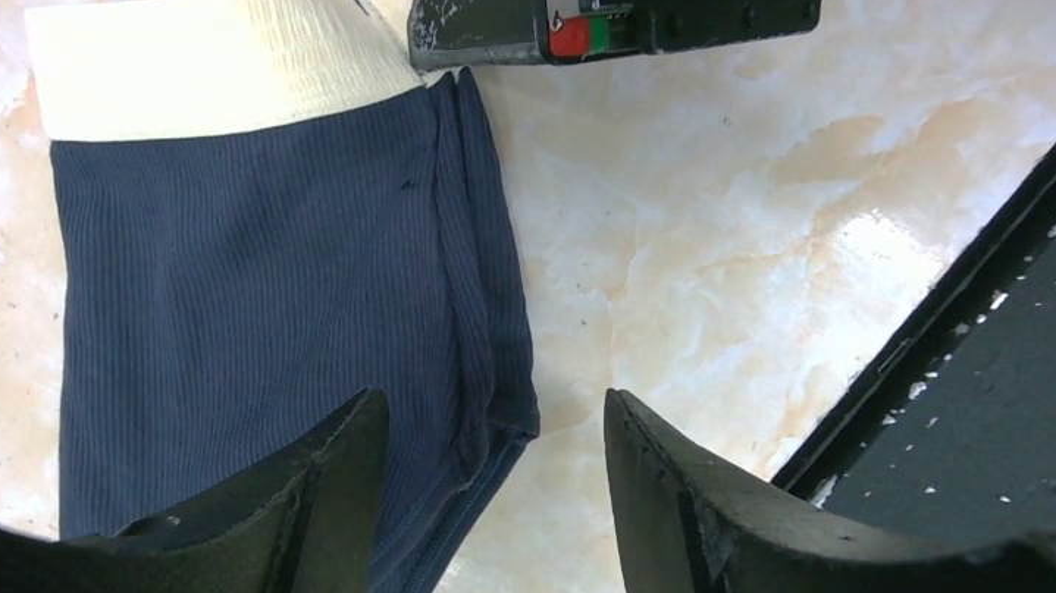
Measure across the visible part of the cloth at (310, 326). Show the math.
Real size ≈ 14.5 cm
Edges: (64, 343), (524, 312)
Size in the image = √((524 - 64)² + (343 - 312)²) = 461 px
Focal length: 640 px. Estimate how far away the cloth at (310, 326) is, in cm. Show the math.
Depth = focal length × real size / size in the image = 640 × 14.5 / 461 = 20.1 cm
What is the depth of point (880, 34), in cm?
16.4
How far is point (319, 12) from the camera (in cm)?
17.2
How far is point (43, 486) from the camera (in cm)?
21.7
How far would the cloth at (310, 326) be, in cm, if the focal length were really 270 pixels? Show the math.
Depth = focal length × real size / size in the image = 270 × 14.5 / 461 = 8.5 cm
